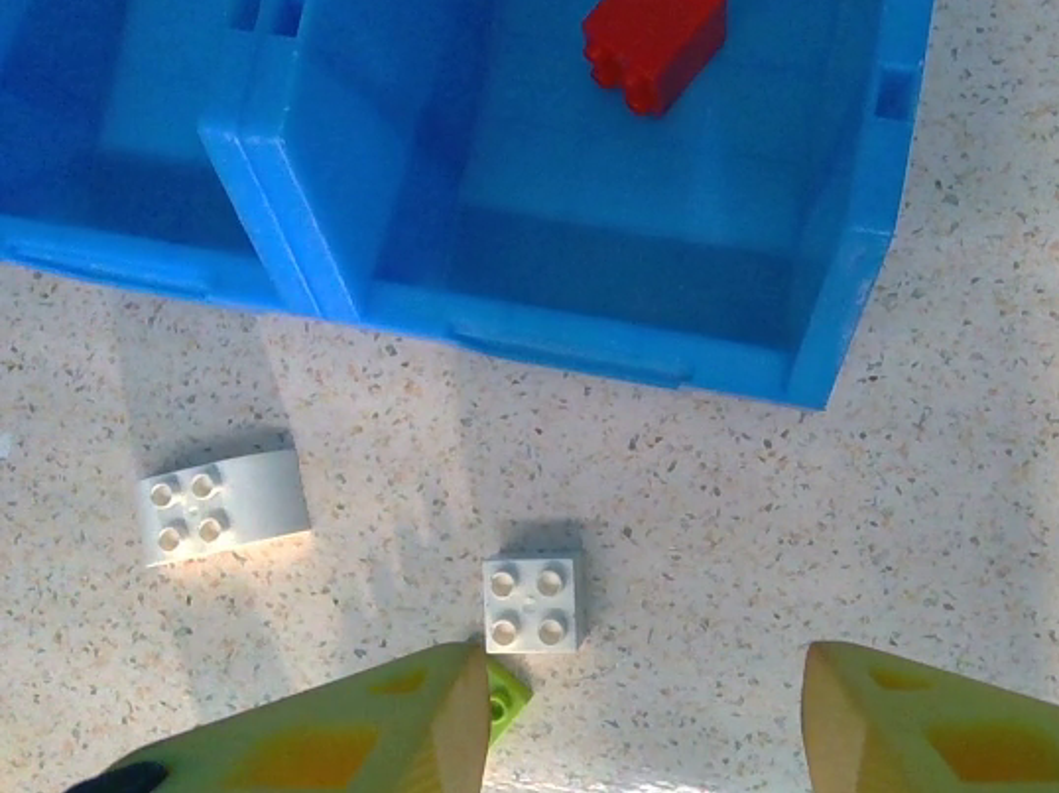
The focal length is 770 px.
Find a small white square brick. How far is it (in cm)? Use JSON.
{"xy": [532, 593], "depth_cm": 26.0}
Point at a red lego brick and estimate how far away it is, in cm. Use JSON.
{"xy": [654, 32], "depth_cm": 25.0}
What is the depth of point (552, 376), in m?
0.283
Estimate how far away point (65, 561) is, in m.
0.300
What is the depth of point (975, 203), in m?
0.270
